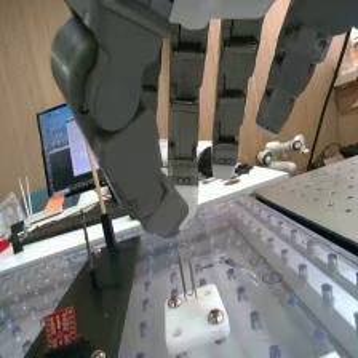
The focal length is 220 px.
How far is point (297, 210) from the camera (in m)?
0.26
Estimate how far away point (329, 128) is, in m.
2.83
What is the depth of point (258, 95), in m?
2.62
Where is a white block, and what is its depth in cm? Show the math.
Position in the image: (195, 323)
Edge pixels: (165, 329), (224, 308)
Size in the image = sqrt((224 - 165)^2 + (329 - 308)^2) = 63 px
Actual size: about 3.9 cm
Depth = focal length * actual size / size in the image = 220 * 3.9 / 63 = 13.6 cm
